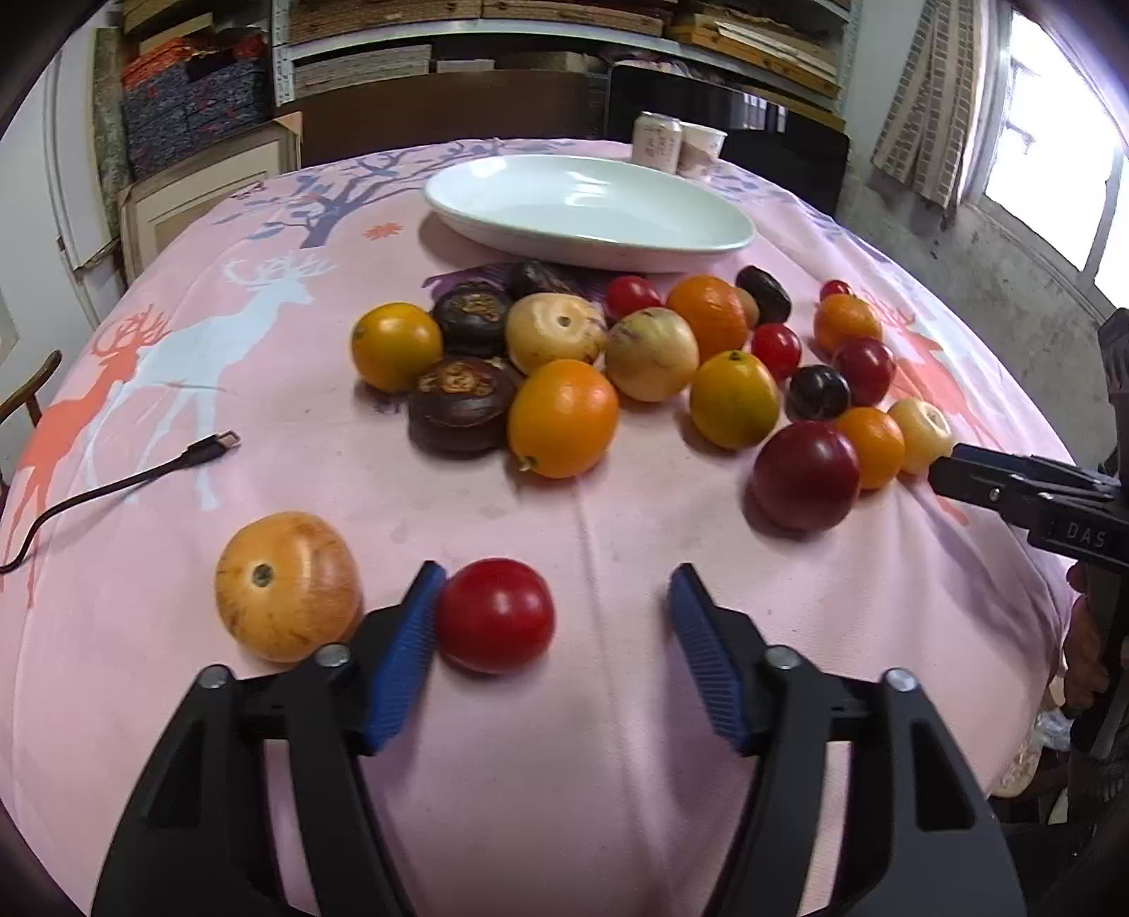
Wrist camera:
Estimate the orange at <566, 409>'s real width, not how big it looks in the image. Use a full sentence. -> A gripper closing on the orange at <566, 409> needs an opening of about 3.4 centimeters.
What distance is there between the red cherry tomato at <495, 616> and the white plate at <609, 214>? Use a full sentence. -> distance from the red cherry tomato at <495, 616> to the white plate at <609, 214> is roughly 33.6 centimeters
